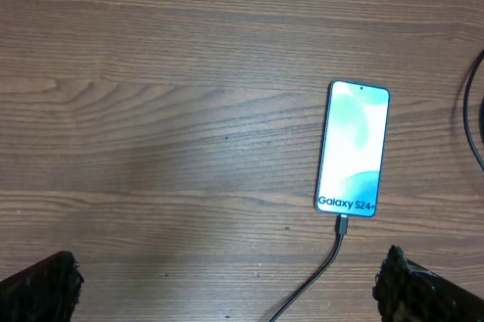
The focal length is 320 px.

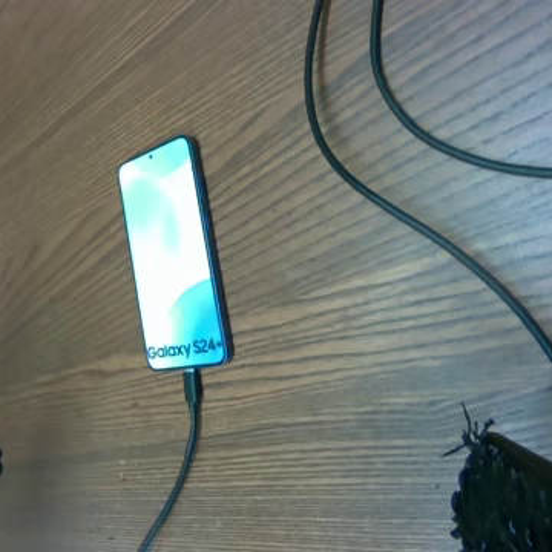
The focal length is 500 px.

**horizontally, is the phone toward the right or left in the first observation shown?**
Right

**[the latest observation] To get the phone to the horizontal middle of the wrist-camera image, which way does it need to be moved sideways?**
Right

